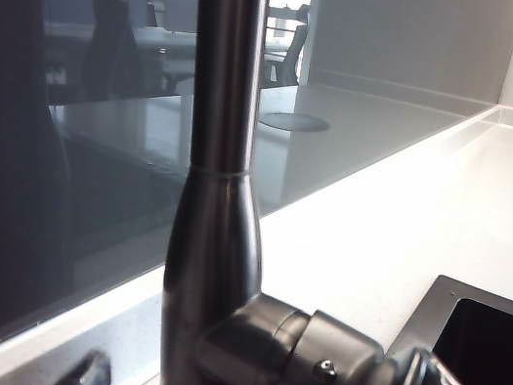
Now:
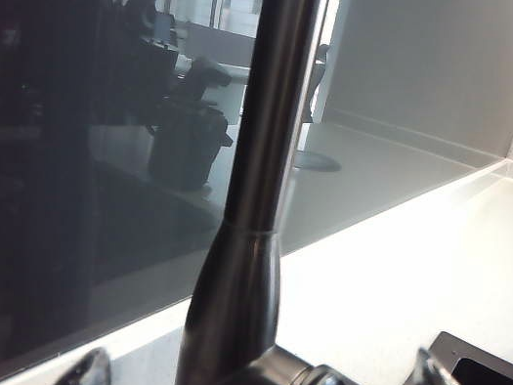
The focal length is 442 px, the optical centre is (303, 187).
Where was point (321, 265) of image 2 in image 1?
[314, 220]
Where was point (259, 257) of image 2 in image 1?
[233, 200]
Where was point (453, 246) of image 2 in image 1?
[449, 194]
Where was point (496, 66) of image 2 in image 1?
[482, 6]
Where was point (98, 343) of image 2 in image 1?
[81, 310]
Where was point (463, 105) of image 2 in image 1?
[450, 48]
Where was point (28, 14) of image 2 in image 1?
out of view
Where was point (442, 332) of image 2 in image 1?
[440, 276]
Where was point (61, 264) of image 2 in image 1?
[28, 230]
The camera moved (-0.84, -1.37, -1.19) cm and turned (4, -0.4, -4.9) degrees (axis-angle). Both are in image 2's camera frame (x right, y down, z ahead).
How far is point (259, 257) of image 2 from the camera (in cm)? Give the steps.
Same point in image 1: (233, 200)
Lens distortion: small
Without the rotation = (233, 200) rotated by (-4, 0.4, 4.9) degrees = (234, 225)
Shift in y = 225 - 257 = -32 px
Pixels from centre = 225 - 187 = 38 px
Depth = (focal length · move down - pixels from centre · move ahead) / shift = (442 · (-1.37) - 38 · (-1.19)) / (-32) = (-605.54 - (-45.22)) / (-32) = -560.32 / (-32) = 17.5 cm
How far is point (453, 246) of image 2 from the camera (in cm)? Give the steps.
Same point in image 1: (449, 194)
Lens distortion: small
Without the rotation = (449, 194) rotated by (-4, 0.4, 4.9) degrees = (451, 238)
Shift in y = 238 - 246 = -8 px, too small to triangulate
Estimated depth ≈ 66.1 cm
